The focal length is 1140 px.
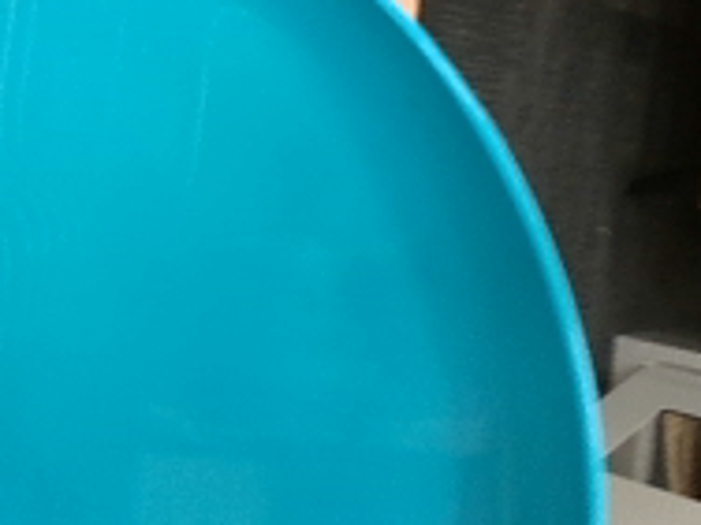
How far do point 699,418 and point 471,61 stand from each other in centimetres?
65.7

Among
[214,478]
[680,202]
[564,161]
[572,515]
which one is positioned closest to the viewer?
[572,515]

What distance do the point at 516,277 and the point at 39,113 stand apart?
8.0cm

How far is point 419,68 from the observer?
0.500 ft

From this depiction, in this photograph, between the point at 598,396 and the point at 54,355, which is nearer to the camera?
the point at 54,355

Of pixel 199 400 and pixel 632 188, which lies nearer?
pixel 199 400

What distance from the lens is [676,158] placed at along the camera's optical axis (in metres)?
1.90

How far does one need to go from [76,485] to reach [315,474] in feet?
0.14

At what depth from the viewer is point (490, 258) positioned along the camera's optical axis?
0.509 ft

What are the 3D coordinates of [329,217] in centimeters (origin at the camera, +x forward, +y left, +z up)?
(16.7, 0.3, 0.7)

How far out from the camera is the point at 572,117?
1692 mm

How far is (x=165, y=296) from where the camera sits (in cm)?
17.7

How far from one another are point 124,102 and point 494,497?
3.16 inches

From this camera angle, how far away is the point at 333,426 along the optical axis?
0.556ft

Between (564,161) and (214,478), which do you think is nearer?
(214,478)

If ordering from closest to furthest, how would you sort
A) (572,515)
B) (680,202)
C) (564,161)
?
(572,515)
(564,161)
(680,202)

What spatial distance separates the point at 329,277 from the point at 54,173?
49mm

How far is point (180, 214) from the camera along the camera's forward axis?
17.5 centimetres

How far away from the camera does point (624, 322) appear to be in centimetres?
186.2

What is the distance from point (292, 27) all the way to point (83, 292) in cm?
5.5

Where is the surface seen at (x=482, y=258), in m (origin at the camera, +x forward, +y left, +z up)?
(0.156, -0.018, 0.001)

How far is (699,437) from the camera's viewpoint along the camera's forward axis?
1873 mm

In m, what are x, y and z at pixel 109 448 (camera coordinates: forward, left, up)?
(0.181, 0.038, -0.030)
